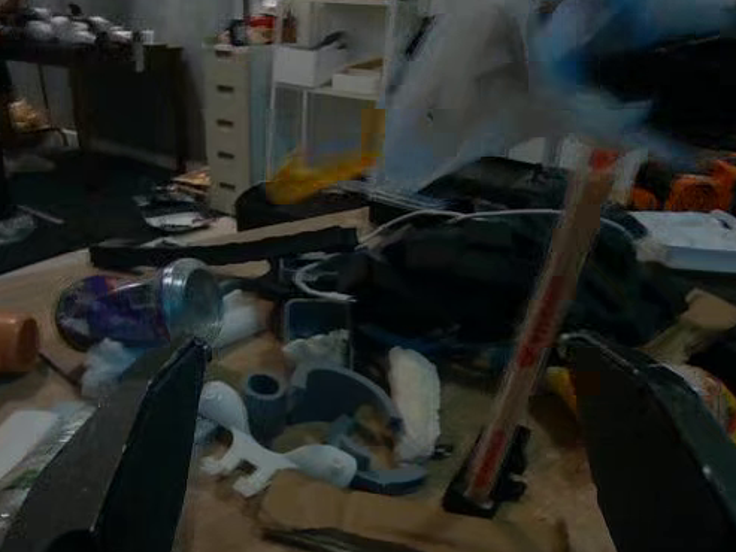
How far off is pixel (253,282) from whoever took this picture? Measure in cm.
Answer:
Approx. 54.4cm
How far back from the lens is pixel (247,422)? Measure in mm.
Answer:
Approx. 361mm
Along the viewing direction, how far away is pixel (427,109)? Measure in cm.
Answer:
Approx. 18.4cm
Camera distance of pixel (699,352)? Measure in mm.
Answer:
Approx. 449mm
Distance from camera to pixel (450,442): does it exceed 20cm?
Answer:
Yes
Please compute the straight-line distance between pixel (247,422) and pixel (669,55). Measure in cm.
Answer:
Approx. 28.9cm
